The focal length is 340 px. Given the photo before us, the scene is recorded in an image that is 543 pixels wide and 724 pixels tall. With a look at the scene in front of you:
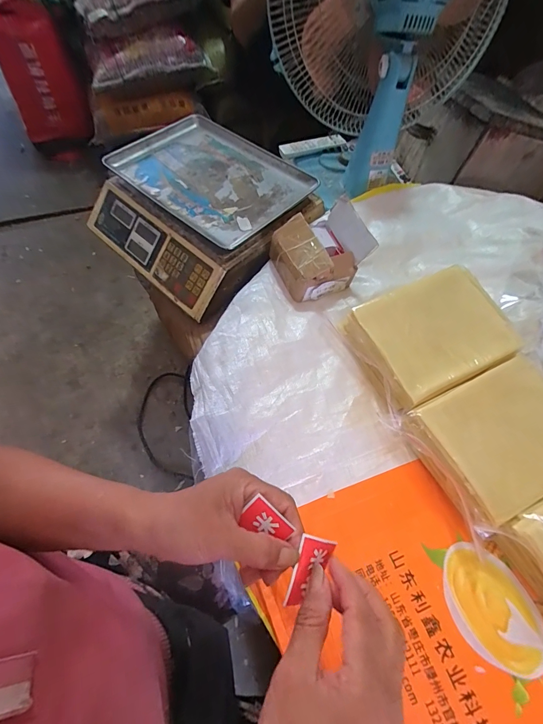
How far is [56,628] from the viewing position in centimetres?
23.2

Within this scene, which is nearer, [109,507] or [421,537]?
[109,507]

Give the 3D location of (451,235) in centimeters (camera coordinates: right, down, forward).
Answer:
(32.7, -23.0, 62.0)

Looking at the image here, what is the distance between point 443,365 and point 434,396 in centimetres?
4.6

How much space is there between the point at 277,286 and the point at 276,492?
355mm

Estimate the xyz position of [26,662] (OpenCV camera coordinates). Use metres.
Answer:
(-0.144, 0.176, 0.200)

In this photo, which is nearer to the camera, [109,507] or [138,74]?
[109,507]

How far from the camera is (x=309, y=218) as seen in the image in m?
0.62

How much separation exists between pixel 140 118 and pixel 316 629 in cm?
146.6

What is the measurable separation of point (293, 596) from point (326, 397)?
0.26 metres

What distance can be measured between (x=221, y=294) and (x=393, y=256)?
305 millimetres

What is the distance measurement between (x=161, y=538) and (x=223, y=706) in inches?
9.22

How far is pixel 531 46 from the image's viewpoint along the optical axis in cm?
106.5

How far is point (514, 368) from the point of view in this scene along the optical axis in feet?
1.53

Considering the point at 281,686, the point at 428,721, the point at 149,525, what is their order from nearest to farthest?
the point at 281,686 < the point at 149,525 < the point at 428,721

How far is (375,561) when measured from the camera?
37.4 centimetres

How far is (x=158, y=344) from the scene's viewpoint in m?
1.07

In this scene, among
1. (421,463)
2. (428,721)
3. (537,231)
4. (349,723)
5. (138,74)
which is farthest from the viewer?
(138,74)

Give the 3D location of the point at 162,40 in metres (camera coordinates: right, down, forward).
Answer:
(-0.343, -1.011, 1.074)

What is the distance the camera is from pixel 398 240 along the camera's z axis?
0.61m

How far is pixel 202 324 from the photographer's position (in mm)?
594

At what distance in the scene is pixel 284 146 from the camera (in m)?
0.79

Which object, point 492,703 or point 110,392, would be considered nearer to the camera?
point 492,703
